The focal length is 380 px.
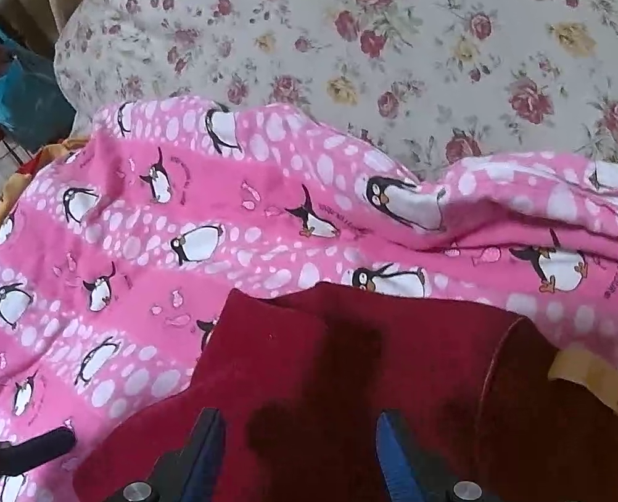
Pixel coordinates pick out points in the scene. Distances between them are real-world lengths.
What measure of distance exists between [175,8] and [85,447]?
465 mm

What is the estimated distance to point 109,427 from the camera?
21.6cm

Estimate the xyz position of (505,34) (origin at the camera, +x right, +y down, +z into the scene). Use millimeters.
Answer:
(126, -148, 196)

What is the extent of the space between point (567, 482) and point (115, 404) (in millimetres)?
278

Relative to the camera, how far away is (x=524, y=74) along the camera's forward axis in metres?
0.20

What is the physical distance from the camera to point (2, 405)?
0.28 m

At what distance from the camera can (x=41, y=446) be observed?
0.17 m

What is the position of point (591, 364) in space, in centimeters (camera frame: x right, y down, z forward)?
(14.0, 4.8, 14.3)

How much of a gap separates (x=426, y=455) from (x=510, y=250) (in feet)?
0.58

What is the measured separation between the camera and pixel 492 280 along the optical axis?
215 millimetres

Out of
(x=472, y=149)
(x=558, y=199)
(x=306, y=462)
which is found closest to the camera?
(x=306, y=462)

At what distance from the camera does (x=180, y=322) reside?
277mm

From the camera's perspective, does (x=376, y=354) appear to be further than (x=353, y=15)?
No

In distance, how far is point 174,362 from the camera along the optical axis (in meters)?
0.25

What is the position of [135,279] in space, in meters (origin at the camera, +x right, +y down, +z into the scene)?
(-0.173, 0.024, 0.352)

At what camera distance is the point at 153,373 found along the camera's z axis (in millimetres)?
243

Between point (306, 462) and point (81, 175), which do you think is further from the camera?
point (81, 175)

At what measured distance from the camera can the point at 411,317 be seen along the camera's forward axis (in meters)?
0.20

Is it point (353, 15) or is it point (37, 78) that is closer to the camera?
point (353, 15)

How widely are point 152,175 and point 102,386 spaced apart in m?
0.24

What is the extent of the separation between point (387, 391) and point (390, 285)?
84 millimetres

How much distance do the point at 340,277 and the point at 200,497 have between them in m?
0.20

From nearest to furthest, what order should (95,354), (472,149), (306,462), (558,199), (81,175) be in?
(306,462) → (558,199) → (472,149) → (95,354) → (81,175)
